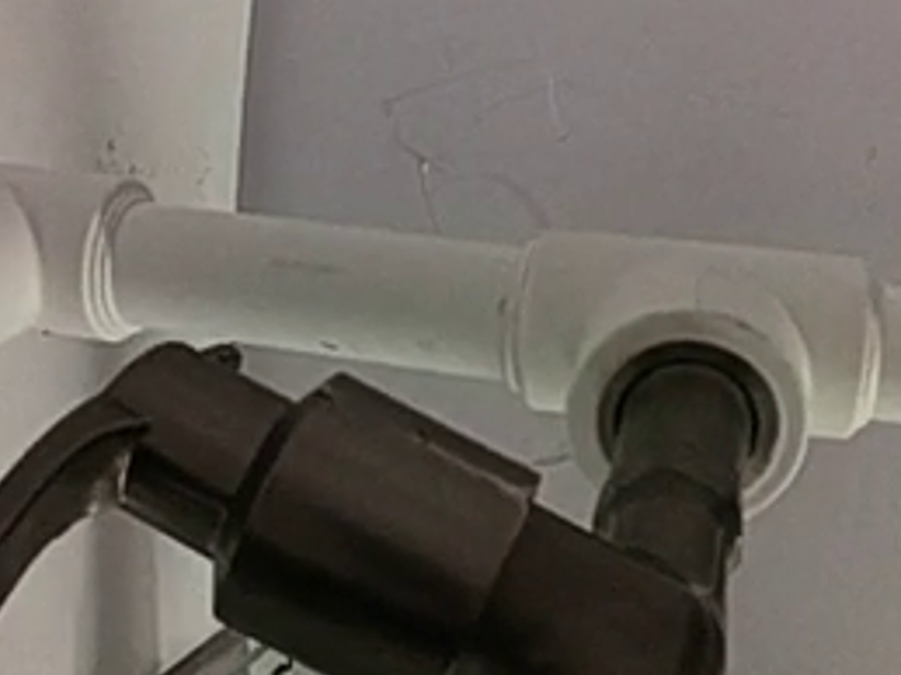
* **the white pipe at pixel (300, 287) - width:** 0.024 m
